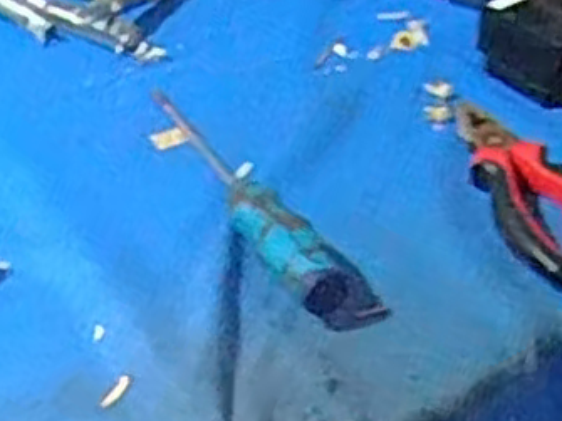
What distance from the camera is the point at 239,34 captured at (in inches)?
28.75

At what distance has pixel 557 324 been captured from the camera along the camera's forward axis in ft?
1.663

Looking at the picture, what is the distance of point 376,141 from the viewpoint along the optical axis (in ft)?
2.056

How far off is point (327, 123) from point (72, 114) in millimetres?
169

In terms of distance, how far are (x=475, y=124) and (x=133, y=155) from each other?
0.669 ft

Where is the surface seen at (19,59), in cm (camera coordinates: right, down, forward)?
(-18.4, -10.6, 74.7)

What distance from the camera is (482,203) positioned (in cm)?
56.6

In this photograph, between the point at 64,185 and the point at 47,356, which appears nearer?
the point at 47,356

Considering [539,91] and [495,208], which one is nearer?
[495,208]

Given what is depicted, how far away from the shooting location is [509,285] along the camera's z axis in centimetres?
52.1

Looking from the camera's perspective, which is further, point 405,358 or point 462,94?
point 462,94

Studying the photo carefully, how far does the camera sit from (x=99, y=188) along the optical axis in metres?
0.624

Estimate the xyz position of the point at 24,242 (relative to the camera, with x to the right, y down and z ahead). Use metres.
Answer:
(-0.141, 0.017, 0.584)

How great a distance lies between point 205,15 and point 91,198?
206 millimetres

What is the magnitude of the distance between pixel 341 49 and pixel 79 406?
327 mm

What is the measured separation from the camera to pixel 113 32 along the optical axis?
739 millimetres

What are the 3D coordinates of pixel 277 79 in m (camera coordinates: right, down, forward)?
(-0.002, -0.084, 0.685)

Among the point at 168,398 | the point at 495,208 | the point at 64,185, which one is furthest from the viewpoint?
the point at 64,185

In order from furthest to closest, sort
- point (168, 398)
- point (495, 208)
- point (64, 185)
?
point (64, 185) → point (495, 208) → point (168, 398)

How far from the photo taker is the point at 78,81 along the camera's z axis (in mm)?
715

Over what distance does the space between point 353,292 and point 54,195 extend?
0.654 feet

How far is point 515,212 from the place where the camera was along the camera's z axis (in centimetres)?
55.6

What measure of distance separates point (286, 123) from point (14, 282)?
186 mm
